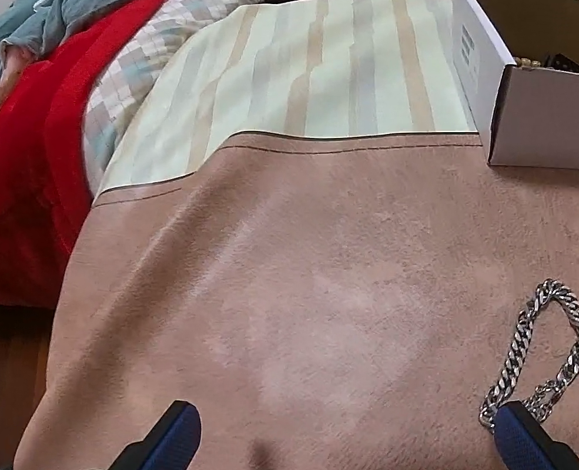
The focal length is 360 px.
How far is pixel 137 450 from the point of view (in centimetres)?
7.8

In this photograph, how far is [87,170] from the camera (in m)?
0.30

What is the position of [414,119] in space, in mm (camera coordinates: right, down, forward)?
(76, -76, 211)

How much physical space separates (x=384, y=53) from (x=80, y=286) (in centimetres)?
27.8

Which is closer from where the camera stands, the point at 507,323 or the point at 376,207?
the point at 507,323

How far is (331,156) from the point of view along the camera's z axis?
210mm

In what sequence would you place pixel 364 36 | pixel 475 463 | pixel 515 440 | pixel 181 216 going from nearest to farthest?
pixel 515 440, pixel 475 463, pixel 181 216, pixel 364 36

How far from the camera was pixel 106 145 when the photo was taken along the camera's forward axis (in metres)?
0.30

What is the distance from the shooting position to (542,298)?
0.13m

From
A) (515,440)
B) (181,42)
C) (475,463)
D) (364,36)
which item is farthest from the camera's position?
(181,42)

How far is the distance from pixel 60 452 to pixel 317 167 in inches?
9.14

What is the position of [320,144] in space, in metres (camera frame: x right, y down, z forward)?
(0.017, -0.056, 0.217)

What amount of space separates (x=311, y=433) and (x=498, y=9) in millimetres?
290

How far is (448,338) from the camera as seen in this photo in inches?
5.51

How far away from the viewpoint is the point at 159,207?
0.23 meters

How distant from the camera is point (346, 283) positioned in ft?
0.55

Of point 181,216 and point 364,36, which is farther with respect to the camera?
point 364,36

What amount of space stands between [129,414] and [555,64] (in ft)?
1.14

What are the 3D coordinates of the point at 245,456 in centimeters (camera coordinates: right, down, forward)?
(-2.3, 9.7, 13.8)

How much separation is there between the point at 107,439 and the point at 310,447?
0.12 metres

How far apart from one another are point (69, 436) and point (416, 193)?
24.3cm

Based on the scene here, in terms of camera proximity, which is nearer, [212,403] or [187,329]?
[212,403]

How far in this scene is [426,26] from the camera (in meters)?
0.27
